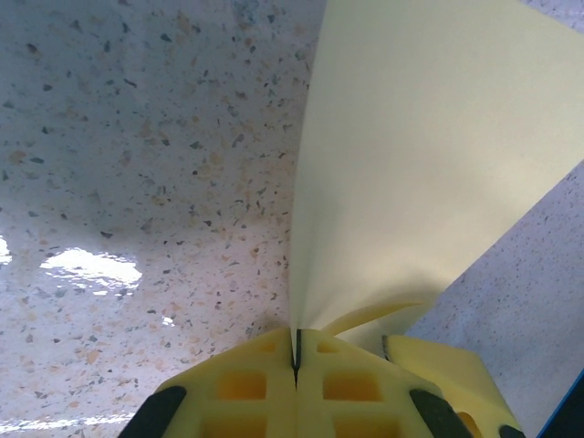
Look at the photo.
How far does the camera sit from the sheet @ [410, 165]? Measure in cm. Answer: approximately 15.2 cm
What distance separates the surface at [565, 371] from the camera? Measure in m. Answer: approximately 0.464 m
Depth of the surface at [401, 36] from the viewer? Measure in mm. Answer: approximately 128 mm
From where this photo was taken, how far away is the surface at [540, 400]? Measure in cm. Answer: approximately 45.5 cm
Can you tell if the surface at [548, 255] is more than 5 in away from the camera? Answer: yep
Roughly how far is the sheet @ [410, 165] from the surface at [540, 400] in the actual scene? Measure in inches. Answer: approximately 18.9 in
